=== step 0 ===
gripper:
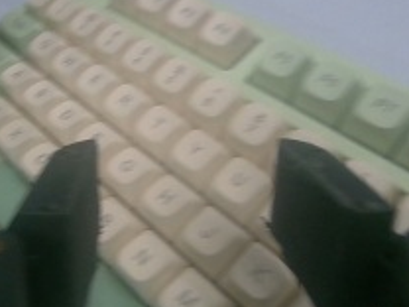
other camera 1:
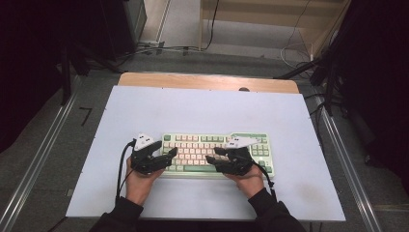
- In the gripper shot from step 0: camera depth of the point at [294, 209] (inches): 4
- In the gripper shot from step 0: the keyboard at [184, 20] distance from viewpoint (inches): 7
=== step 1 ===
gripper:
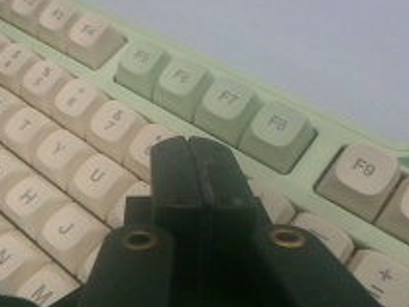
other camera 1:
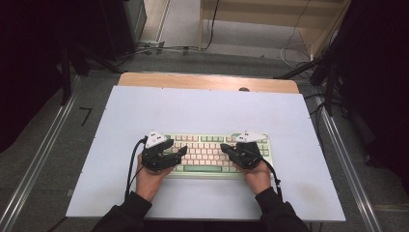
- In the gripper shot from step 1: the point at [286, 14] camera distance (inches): 9
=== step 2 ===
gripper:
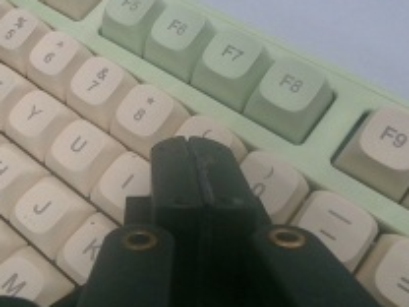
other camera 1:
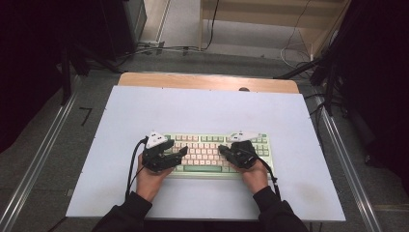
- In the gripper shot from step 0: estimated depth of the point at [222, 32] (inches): 7
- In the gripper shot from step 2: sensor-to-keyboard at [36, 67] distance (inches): 5
